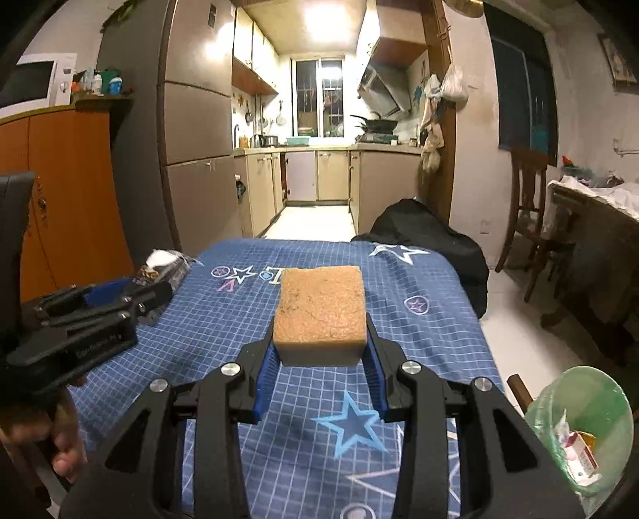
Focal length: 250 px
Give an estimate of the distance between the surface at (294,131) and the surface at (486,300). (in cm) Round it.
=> 339 centimetres
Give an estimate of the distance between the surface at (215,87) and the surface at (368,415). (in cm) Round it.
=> 140 centimetres
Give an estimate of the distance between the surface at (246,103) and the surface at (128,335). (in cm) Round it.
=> 365 centimetres
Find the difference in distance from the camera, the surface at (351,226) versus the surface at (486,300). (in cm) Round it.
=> 131 centimetres
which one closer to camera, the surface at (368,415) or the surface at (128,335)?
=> the surface at (128,335)
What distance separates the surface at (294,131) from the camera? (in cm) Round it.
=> 332 centimetres
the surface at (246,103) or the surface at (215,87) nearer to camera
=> the surface at (215,87)
